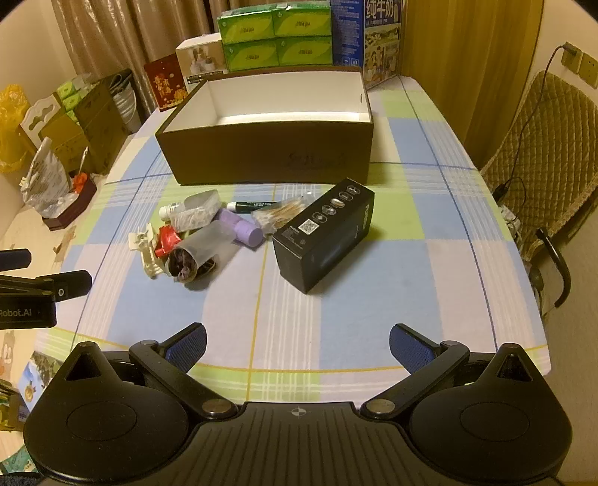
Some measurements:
What's the depth of the spot at pixel 458,220 in this frame?
Around 38.0 cm.
Please verify whether the lens is less than 180 cm from the spot at pixel 507,133.
Yes.
does the spot at pixel 355,258 exceed 76 cm in distance from the camera
No.
need distance the spot at pixel 228,307 to the spot at pixel 317,334
Around 11.3 cm.
Which is farther out, the spot at pixel 443,253 or the spot at pixel 293,380?
The spot at pixel 443,253.
Where along the depth axis is the spot at pixel 317,334, counting from the camera?
Around 30.4 cm.
the depth at the spot at pixel 228,307?
Around 33.2 cm.
